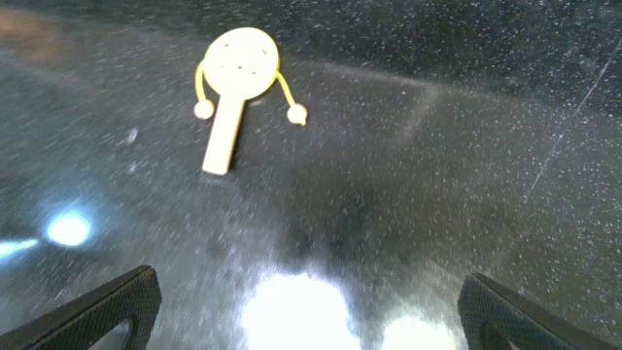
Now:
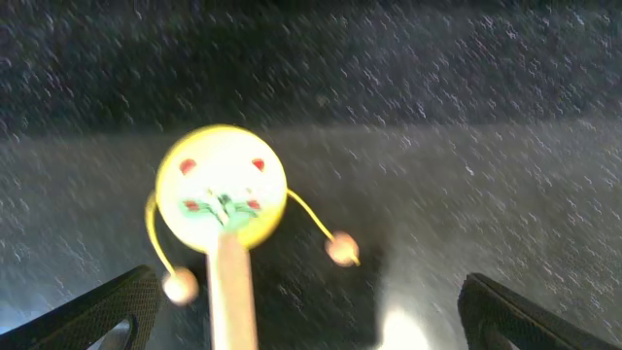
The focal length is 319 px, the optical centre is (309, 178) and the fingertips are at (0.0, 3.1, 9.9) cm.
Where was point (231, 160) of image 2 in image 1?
[249, 47]
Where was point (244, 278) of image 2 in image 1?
[237, 114]
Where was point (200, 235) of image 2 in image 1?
[222, 84]
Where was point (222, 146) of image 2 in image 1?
[246, 38]
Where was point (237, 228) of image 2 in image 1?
[242, 85]
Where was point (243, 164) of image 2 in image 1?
[255, 50]
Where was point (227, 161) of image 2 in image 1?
[247, 47]
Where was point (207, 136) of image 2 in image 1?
[240, 29]
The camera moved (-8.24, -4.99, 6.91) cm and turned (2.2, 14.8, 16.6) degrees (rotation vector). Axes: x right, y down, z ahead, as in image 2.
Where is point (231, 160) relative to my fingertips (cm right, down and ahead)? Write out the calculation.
Match in image 1: (249, 47)
Lens distortion: small
Without the rotation = (249, 47) rotated by (-2.2, -14.8, -16.6) degrees = (122, 85)
Shift in x = 122 - 231 = -109 px
Pixels from centre = 122 - 309 = -187 px
Depth = (focal length × move right - pixels from centre × move ahead) / shift = (319 × (-8.24) - (-187) × 6.91) / (-109) = (-2628.56 - (-1292.17)) / (-109) = -1336.39 / (-109) = 12.3 cm
Right of the camera = (x - centre x) × depth / focal length = (231 - 309) × 12.3 / 319 = -3.0 cm
Down from the camera = (y - centre y) × depth / focal length = (160 - 178) × 12.3 / 319 = -0.7 cm
Offset = (right, down, depth) - fingertips = (-3.0, -0.7, 12.3) - (0.0, 3.1, 9.9) = (-3.0, -3.8, 2.4) cm
Between the fingers? no
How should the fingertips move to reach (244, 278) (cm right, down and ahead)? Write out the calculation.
Match in image 1: (237, 114)
Lens distortion: small
Without the rotation = (237, 114) rotated by (-2.2, -14.8, -16.6) degrees = (129, 159)
Shift in y = 159 - 278 = -119 px
Pixels from centre = 159 - 178 = -19 px
Depth = (focal length × move down - pixels from centre × move ahead) / shift = (319 × (-4.99) - (-19) × 6.91) / (-119) = (-1591.81 - (-131.29)) / (-119) = -1460.52 / (-119) = 12.3 cm
Right of the camera = (x - centre x) × depth / focal length = (244 - 309) × 12.3 / 319 = -2.5 cm
Down from the camera = (y - centre y) × depth / focal length = (278 - 178) × 12.3 / 319 = 3.9 cm
Offset = (right, down, depth) - fingertips = (-2.5, 3.9, 12.3) - (0.0, 3.1, 9.9) = (-2.5, 0.8, 2.4) cm
Between the fingers? no
